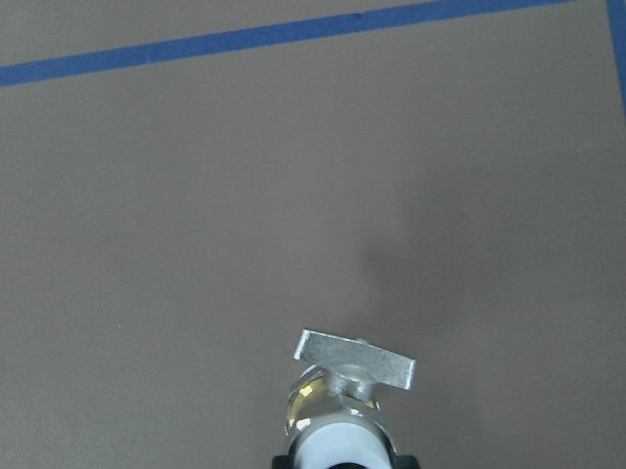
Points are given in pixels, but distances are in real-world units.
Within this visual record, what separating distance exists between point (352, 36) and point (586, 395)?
0.775 feet

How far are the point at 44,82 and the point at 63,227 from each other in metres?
0.08

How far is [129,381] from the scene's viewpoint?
25.7cm

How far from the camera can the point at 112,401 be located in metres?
0.26

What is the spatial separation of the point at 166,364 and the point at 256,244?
3.19 inches

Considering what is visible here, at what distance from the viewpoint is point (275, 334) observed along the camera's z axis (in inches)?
10.20

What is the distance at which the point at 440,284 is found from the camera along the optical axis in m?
0.26

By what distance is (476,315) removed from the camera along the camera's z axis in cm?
26.1

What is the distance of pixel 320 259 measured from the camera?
259 millimetres

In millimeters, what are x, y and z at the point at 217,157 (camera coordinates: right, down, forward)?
(-73, -42, 257)

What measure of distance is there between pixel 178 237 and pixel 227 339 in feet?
0.20

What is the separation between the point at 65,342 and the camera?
0.26 metres

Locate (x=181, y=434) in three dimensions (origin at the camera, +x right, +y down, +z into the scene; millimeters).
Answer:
(-93, 108, 259)

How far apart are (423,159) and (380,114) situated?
3.4 centimetres

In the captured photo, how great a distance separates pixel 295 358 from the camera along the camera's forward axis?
0.26 meters

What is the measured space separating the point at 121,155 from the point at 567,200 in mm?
243

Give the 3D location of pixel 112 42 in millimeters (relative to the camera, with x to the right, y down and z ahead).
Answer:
(-132, -106, 261)

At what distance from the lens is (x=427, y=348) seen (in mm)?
261
